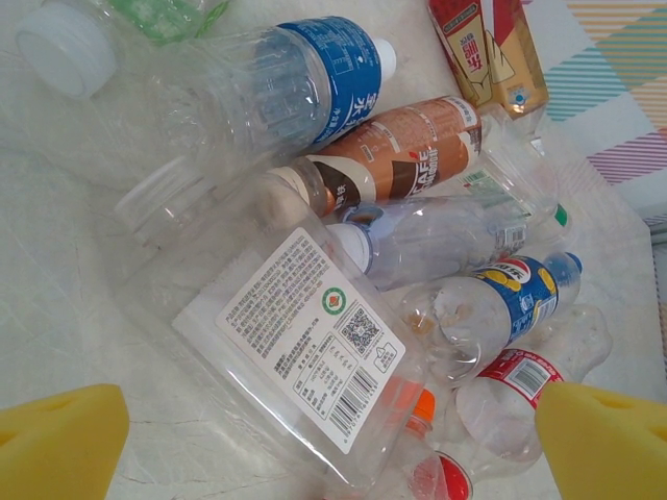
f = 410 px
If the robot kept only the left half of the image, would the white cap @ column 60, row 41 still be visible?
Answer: yes
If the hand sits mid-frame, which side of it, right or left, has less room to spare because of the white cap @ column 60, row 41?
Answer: left
